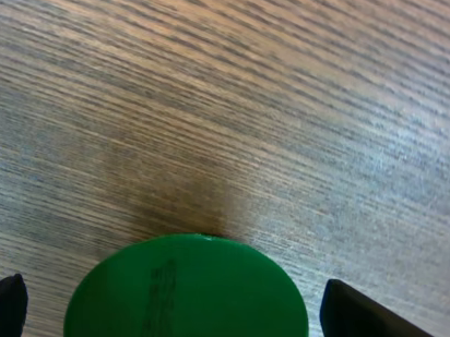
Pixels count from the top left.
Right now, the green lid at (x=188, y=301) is 0.5 cm from the gripper tips.
